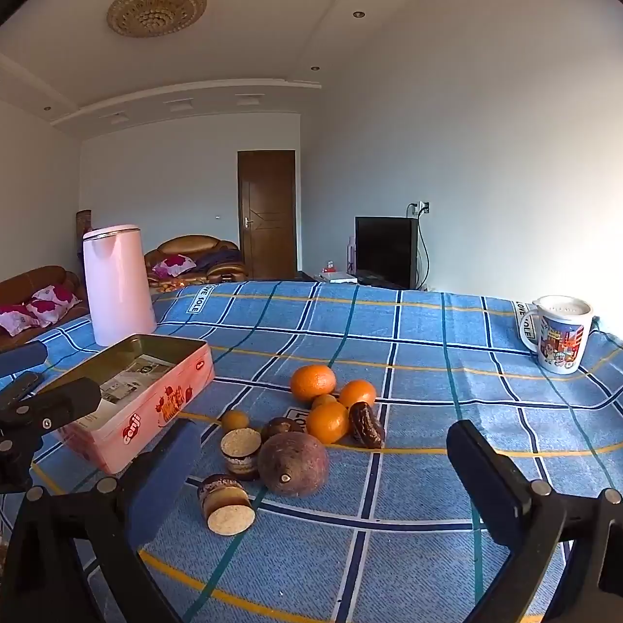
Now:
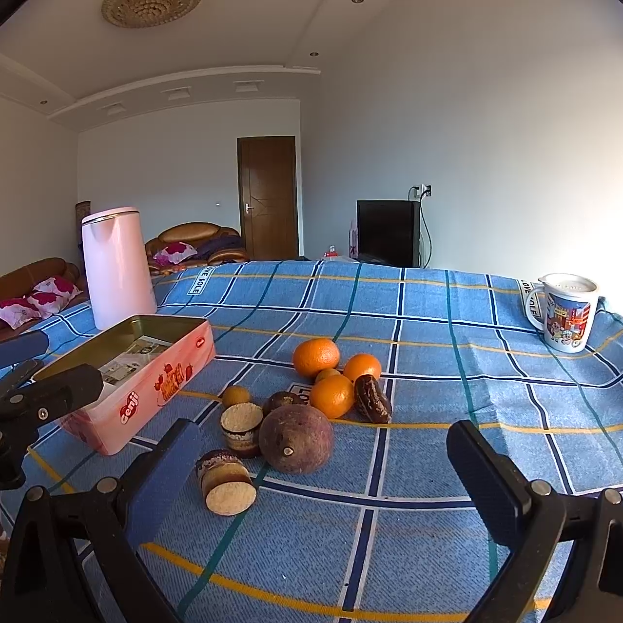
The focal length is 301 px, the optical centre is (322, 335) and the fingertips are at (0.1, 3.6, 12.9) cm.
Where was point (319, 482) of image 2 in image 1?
[315, 505]
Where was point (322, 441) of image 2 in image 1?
[318, 467]
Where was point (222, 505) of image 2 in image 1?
[222, 525]
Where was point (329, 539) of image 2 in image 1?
[324, 558]
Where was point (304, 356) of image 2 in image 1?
[301, 382]
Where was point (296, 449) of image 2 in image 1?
[293, 475]
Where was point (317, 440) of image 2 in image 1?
[313, 466]
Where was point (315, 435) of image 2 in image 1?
[311, 462]
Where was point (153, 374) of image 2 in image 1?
[154, 396]
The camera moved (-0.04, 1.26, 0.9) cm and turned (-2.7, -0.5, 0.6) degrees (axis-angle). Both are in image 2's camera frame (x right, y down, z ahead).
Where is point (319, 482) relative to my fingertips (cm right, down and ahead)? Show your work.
In image 1: (315, 505)
Lens distortion: too large to triangulate
Depth by eye ≈ 18.6 cm
Right of the camera ≈ -0.2 cm
Down from the camera ≈ 10.0 cm
Offset = (right, down, depth) - fingertips = (-0.2, 10.0, 18.6) - (0.1, 3.6, 12.9) = (-0.3, 6.4, 5.7) cm
Between the fingers? no
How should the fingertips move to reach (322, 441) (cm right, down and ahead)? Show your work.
In image 1: (318, 467)
Lens distortion: small
Without the rotation = (318, 467) rotated by (2.7, 0.5, -0.6) degrees = (322, 450)
Shift in y = 450 - 441 = 9 px, too small to triangulate
Depth by eye ≈ 18.0 cm
Right of the camera ≈ 0.0 cm
Down from the camera ≈ 6.6 cm
Offset = (right, down, depth) - fingertips = (0.0, 6.6, 18.0) - (0.1, 3.6, 12.9) = (-0.1, 3.0, 5.1) cm
Between the fingers? no
